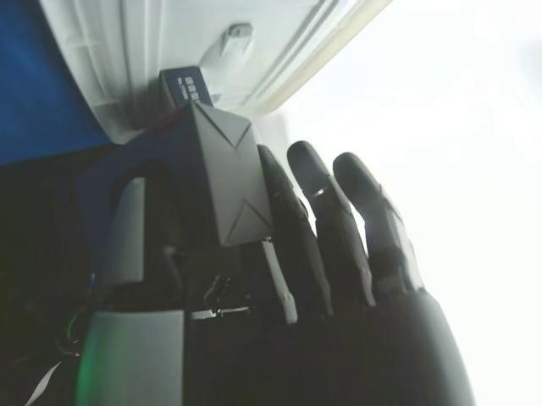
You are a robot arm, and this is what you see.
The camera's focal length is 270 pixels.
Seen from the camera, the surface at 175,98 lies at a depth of 24.8 centimetres.
